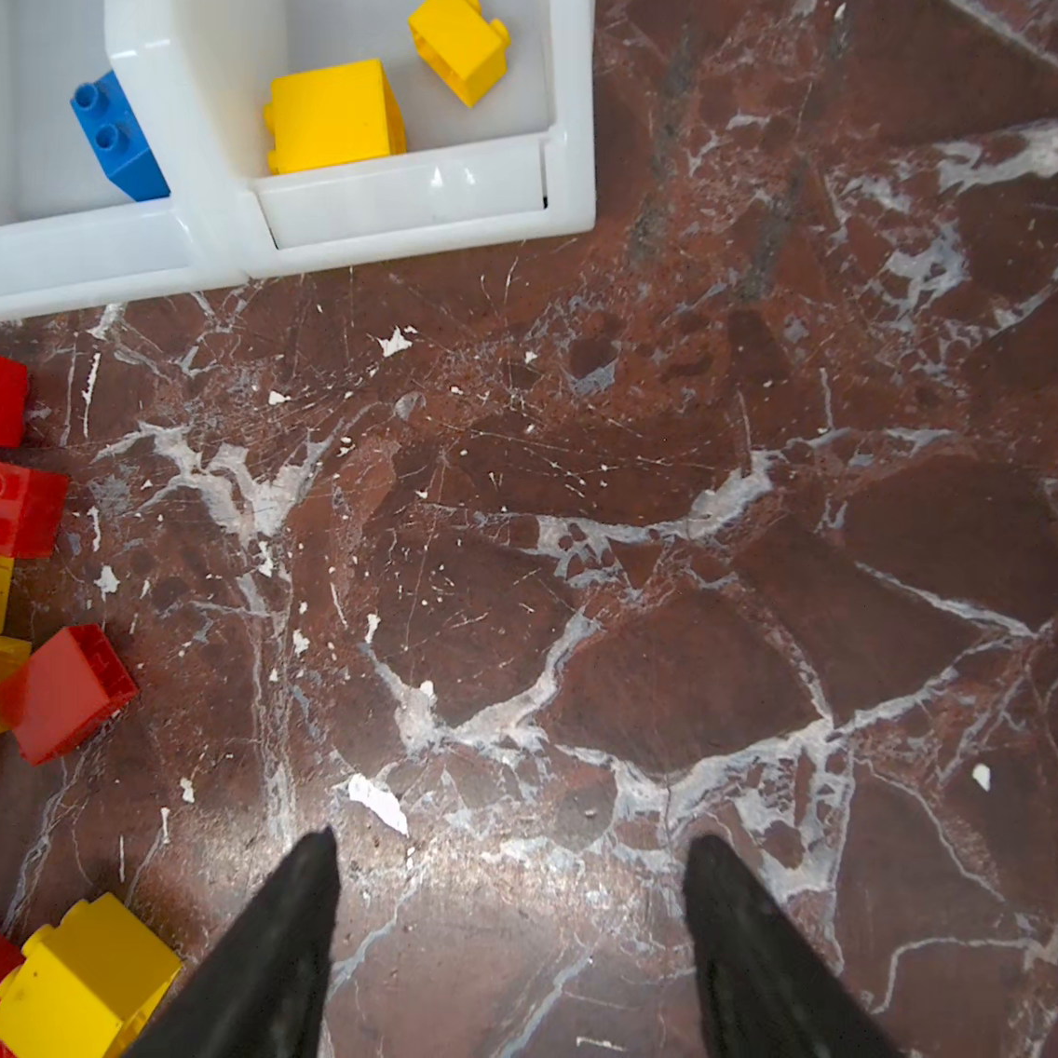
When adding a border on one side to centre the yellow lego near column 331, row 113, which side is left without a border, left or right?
right
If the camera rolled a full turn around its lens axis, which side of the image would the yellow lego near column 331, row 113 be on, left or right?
left
